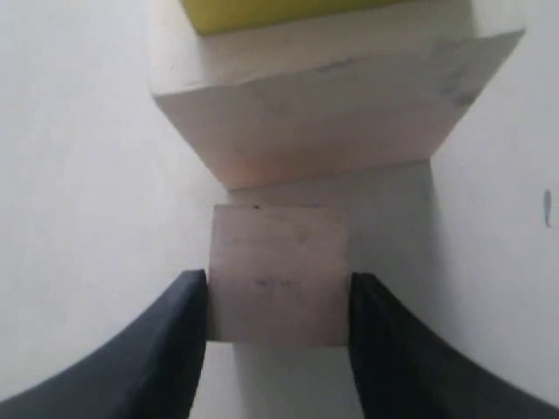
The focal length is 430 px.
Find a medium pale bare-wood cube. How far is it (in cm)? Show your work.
Pixel: (280, 271)
Edge pixels: (209, 274), (348, 277)
Apparent size = √((348 - 209)² + (277 - 274)²) = 139 px
Physical size ≈ 3.8 cm
Distance = focal length × physical size / apparent size = 430 × 3.8 / 139 = 11.8 cm
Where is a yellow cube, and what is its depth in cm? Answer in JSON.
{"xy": [212, 17], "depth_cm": 9.0}
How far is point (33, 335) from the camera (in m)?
0.161
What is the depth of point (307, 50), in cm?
9.3
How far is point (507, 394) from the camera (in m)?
0.068
